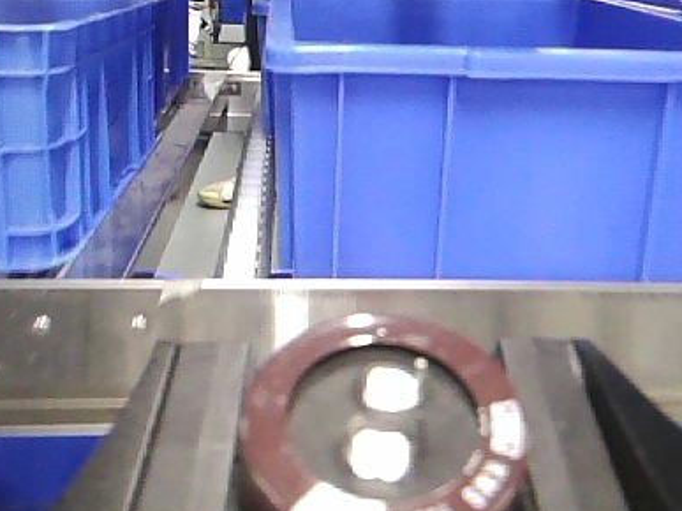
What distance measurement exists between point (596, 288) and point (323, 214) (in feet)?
0.580

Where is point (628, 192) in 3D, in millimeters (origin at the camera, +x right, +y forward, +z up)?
(185, 555, 40)

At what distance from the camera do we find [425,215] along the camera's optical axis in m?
0.558

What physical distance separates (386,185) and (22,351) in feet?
0.787

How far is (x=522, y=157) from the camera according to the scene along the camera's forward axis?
1.777ft

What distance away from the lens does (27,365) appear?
540 millimetres

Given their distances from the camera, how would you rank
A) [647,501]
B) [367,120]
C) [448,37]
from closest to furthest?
1. [647,501]
2. [367,120]
3. [448,37]

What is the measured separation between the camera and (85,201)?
25.00 inches

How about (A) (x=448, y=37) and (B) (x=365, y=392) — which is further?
(A) (x=448, y=37)

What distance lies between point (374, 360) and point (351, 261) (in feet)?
1.552

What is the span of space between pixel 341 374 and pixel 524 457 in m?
0.022

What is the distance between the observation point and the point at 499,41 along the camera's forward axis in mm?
977

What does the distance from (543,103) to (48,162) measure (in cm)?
32.0

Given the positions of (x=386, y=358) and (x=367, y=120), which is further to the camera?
(x=367, y=120)

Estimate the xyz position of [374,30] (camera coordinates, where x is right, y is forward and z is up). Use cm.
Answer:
(3.8, 97.4, 25.7)

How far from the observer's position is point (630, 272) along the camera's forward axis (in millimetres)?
582

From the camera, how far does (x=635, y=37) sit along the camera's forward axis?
792 mm

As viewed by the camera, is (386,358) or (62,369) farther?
(62,369)

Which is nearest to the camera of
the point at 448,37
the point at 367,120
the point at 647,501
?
the point at 647,501

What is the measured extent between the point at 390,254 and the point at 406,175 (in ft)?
0.186

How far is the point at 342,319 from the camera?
0.103 meters

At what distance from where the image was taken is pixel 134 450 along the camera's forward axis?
93 millimetres

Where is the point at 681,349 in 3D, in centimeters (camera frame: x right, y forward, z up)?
(21.6, 55.7, -5.9)
